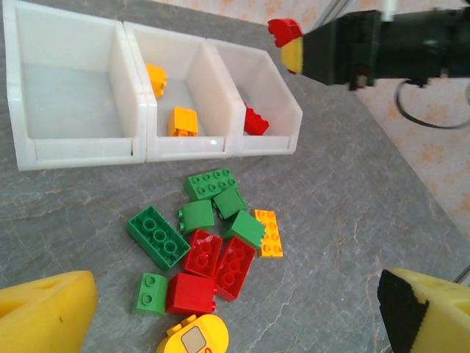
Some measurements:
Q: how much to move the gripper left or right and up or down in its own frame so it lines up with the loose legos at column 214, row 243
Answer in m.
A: Shift 0.024 m left and 0.140 m down.
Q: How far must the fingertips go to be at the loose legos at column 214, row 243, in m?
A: Looks like 0.240 m.
